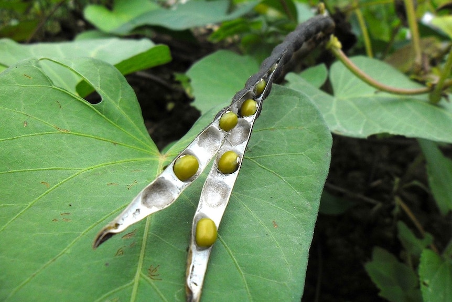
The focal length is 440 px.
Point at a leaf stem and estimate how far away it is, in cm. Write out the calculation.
Pixel: (365, 76)
Opposite edges: (326, 46), (427, 92)
Apparent size = √((427 - 326)² + (92 - 46)²) = 111 px
Actual size ≈ 2.9 cm
Distance from the camera = focal length · actual size / apparent size = 440 · 2.9 / 111 = 11.5 cm
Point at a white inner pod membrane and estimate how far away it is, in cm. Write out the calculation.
Pixel: (167, 182)
Opposite edges: (94, 247), (236, 111)
Apparent size = √((236 - 94)² + (247 - 111)²) = 197 px
Actual size ≈ 3.2 cm
Distance from the camera = focal length · actual size / apparent size = 440 · 3.2 / 197 = 7.1 cm
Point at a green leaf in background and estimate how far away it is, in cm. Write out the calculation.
Pixel: (219, 77)
Opposite edges: (193, 102), (250, 56)
Apparent size = √((250 - 193)² + (102 - 56)²) = 73 px
Actual size ≈ 2.2 cm
Distance from the camera = focal length · actual size / apparent size = 440 · 2.2 / 73 = 13.3 cm
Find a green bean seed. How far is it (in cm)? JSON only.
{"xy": [205, 232], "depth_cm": 6.9}
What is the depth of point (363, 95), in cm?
11.7
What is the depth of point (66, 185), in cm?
7.5
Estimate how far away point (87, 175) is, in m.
0.077
